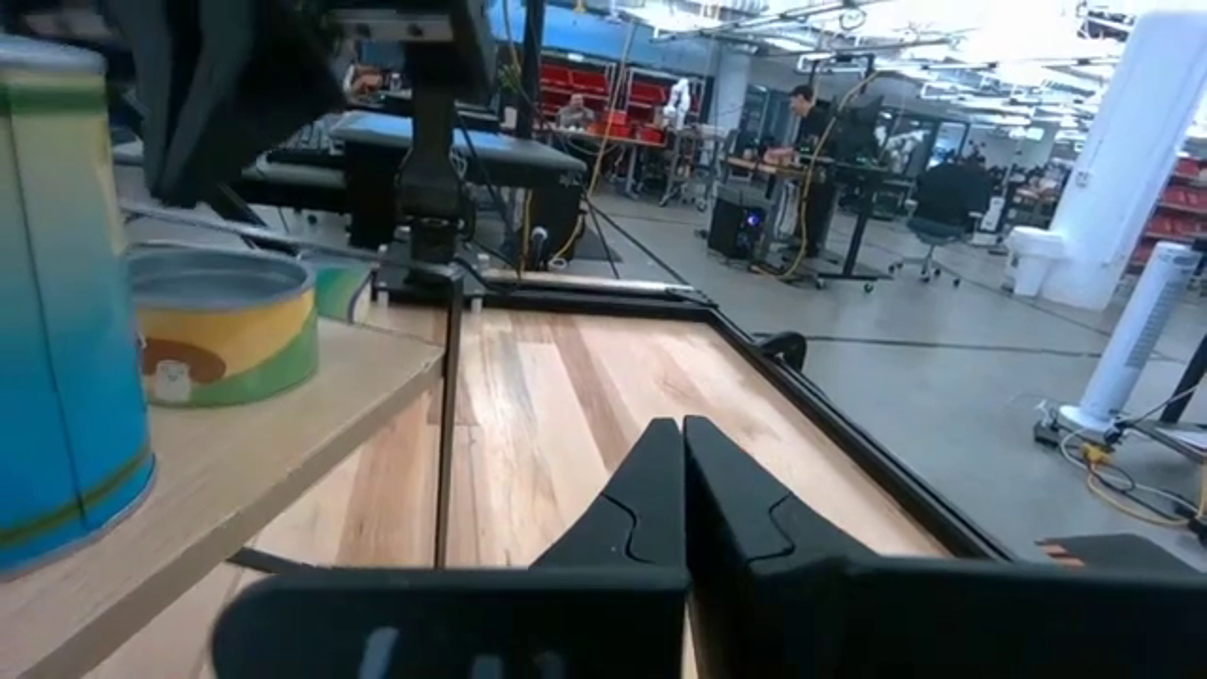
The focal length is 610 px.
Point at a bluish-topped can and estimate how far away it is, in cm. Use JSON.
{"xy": [78, 463], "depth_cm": 12.7}
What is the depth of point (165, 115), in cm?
21.0
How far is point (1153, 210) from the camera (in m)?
4.68
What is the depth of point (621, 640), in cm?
3.5
